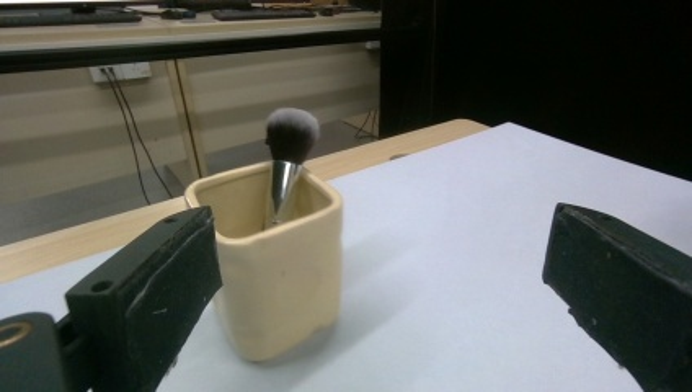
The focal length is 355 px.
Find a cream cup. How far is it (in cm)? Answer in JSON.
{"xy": [275, 270], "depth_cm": 20.0}
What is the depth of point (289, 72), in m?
1.538
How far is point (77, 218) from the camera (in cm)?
137.8
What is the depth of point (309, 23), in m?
1.442
